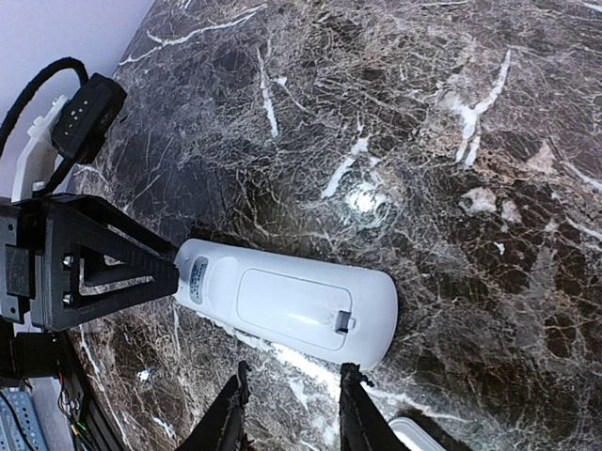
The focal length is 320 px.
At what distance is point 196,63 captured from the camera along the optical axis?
0.263 metres

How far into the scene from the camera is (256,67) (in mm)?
215

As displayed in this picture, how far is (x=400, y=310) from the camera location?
0.137 m

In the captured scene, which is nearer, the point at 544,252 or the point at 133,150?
the point at 544,252

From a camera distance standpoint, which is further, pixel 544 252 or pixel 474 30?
pixel 474 30

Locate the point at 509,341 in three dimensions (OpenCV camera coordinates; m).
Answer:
(0.091, 0.048, 0.108)

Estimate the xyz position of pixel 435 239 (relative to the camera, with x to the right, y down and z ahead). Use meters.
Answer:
(0.064, 0.006, 0.134)

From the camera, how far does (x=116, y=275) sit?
0.192 m

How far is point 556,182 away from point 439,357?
0.093m

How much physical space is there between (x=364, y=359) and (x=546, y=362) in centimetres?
8.1

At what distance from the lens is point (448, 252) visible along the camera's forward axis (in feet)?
0.426

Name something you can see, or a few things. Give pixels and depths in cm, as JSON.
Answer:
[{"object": "battery cover", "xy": [292, 305], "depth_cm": 14.2}]

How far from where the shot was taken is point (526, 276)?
10.9 centimetres

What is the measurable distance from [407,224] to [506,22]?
0.417ft

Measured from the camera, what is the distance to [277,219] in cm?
18.3

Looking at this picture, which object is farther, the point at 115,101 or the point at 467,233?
the point at 115,101

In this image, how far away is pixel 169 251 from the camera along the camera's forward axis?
21.5 cm
